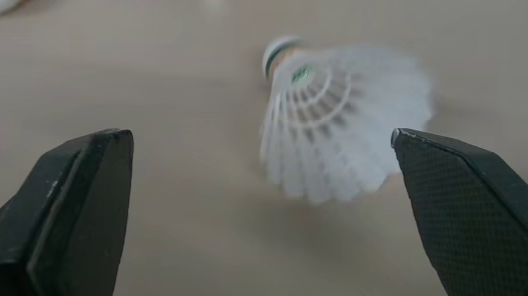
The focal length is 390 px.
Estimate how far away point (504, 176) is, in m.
0.069
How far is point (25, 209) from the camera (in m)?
0.061
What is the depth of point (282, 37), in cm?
22.9
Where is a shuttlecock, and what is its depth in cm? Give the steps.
Pixel: (343, 121)
Edges: (265, 119), (427, 123)
Apparent size = √((427 - 265)² + (123 - 119)²) = 162 px
Real size ≈ 6.9 cm
Distance = focal length · real size / apparent size = 390 · 6.9 / 162 = 16.6 cm
